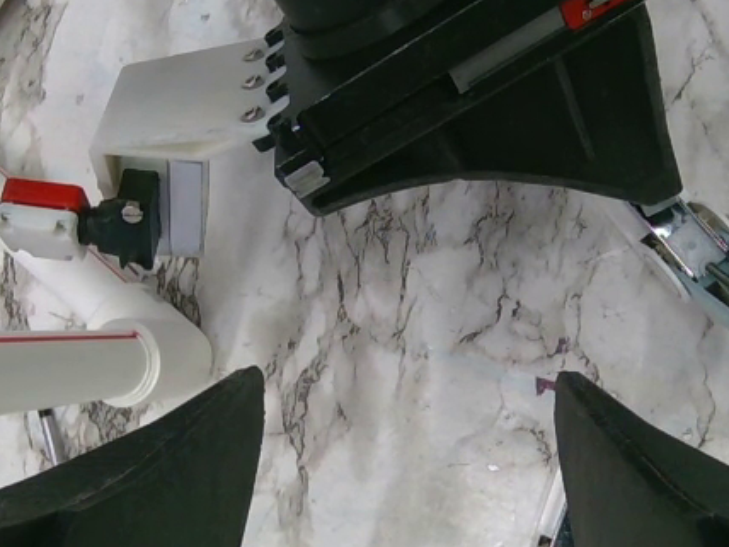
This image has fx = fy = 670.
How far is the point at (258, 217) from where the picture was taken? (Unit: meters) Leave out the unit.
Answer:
0.300
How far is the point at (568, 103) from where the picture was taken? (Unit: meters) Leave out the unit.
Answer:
0.176
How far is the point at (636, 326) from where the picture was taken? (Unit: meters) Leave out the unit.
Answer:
0.245
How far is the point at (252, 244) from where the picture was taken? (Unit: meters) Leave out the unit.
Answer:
0.300
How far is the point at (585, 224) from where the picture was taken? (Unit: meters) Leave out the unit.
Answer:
0.254
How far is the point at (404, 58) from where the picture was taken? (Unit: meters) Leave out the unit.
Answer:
0.149
